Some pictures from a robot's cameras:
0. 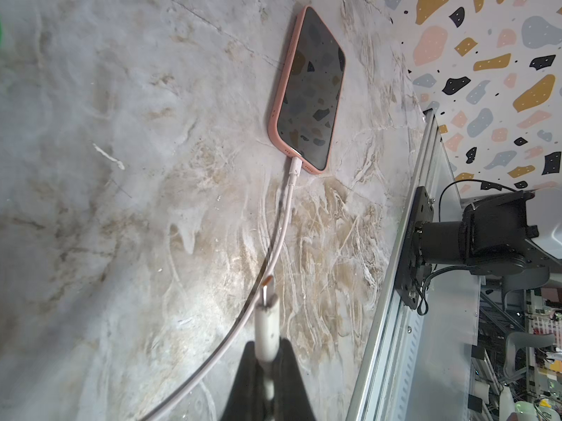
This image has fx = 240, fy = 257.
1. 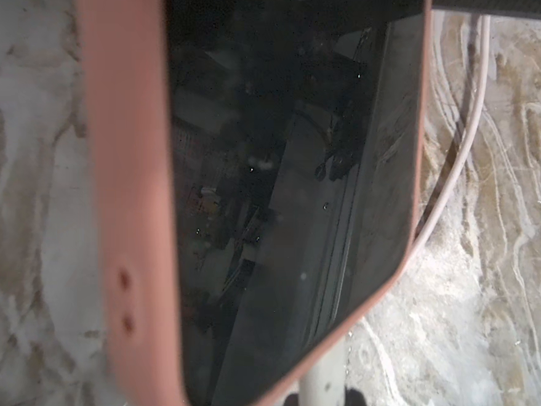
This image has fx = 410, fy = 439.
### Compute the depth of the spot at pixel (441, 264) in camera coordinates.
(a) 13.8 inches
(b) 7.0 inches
b

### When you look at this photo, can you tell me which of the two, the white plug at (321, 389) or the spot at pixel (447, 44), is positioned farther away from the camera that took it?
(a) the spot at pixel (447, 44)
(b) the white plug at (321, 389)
a

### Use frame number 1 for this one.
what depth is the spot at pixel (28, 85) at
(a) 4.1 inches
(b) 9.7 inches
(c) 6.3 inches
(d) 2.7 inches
c

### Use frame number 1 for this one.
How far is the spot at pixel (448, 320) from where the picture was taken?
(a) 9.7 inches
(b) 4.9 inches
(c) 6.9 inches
c

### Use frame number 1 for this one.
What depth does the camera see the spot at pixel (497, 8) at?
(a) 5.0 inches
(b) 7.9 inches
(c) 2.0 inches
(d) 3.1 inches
d

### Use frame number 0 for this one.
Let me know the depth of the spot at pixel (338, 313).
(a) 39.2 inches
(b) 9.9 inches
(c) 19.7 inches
b

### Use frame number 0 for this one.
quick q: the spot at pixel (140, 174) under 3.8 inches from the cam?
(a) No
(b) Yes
a

